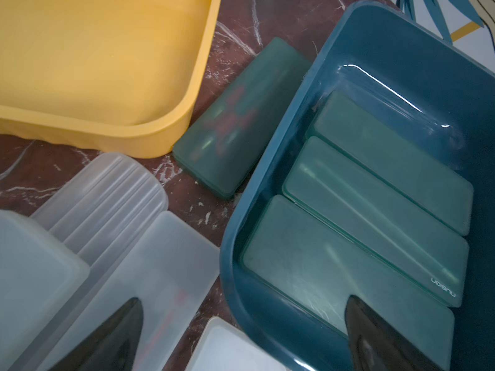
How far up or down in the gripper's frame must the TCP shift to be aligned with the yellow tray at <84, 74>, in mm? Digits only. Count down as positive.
-87
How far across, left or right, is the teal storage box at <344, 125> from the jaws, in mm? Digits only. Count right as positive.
+114
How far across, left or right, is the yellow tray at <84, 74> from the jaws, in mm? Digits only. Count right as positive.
-167
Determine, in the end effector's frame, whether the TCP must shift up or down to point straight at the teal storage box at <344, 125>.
up
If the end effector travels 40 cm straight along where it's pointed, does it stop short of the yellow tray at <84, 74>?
No
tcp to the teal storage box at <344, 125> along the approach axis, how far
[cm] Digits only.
17.5
